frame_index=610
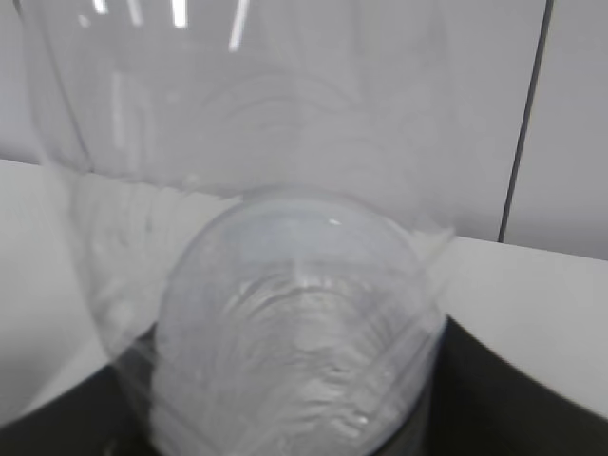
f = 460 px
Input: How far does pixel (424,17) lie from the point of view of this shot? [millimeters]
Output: About 288 mm.
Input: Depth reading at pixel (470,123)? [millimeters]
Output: About 319 mm.
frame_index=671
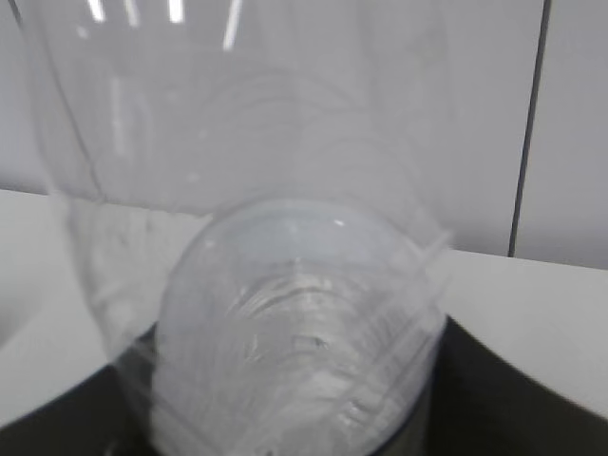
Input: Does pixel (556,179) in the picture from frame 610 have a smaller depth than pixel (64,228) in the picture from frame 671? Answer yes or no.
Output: Yes.
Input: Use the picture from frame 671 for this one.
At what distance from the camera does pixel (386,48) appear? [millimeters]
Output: About 307 mm.
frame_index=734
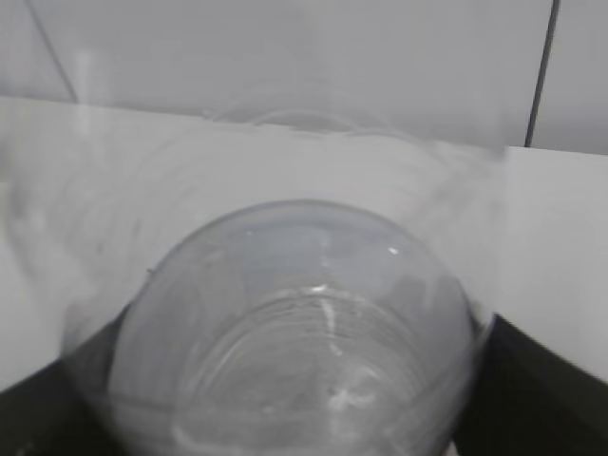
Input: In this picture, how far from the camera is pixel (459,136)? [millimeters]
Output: About 343 mm.
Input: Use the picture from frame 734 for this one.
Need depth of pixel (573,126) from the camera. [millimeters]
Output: About 311 mm.
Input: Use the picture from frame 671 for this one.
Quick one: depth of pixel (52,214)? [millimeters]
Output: About 500 mm.
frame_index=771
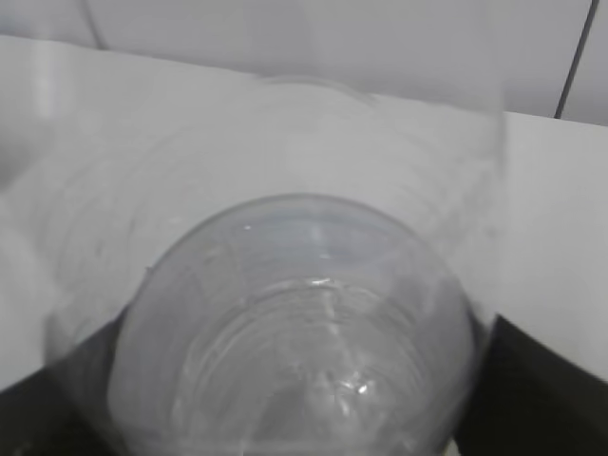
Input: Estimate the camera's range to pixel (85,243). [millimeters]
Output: About 282 mm.
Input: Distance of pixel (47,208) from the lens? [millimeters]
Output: About 307 mm.
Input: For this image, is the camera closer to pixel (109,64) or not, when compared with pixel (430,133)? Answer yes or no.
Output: No.
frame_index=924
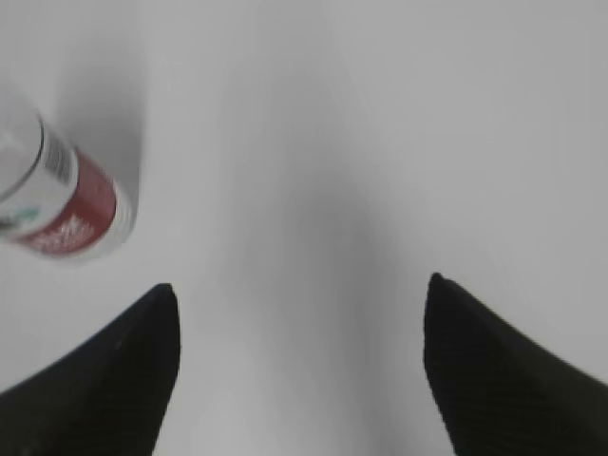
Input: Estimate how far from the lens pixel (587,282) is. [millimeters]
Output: About 304 mm.
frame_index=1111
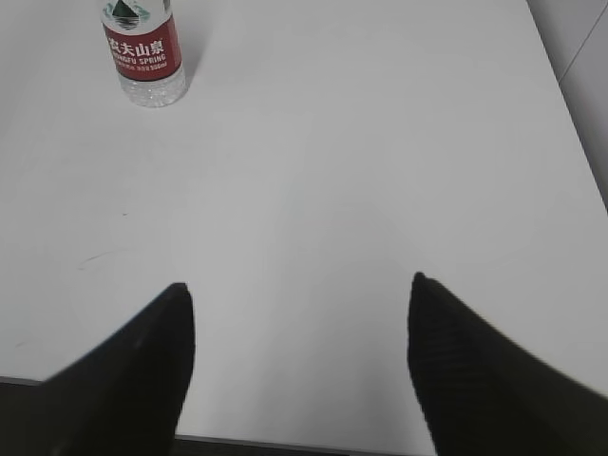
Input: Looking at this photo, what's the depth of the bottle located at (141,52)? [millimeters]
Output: About 434 mm.
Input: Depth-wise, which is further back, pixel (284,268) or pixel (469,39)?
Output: Pixel (469,39).
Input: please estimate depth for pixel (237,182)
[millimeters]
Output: About 429 mm.
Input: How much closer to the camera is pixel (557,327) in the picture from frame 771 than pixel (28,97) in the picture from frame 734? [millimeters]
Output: 280 mm.
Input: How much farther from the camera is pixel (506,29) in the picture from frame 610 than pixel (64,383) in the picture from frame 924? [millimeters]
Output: 201 mm.
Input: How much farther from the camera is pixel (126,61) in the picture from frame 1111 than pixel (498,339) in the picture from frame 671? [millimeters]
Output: 145 mm.
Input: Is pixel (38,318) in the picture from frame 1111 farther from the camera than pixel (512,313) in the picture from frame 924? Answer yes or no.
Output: Yes.
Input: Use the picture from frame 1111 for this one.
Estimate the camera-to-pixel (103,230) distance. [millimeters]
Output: About 390 mm.
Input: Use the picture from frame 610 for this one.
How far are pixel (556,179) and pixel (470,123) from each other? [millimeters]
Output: About 71 mm.
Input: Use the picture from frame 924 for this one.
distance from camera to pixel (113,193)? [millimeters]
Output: About 257 mm.
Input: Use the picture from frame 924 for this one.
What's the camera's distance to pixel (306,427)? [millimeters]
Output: About 276 mm.
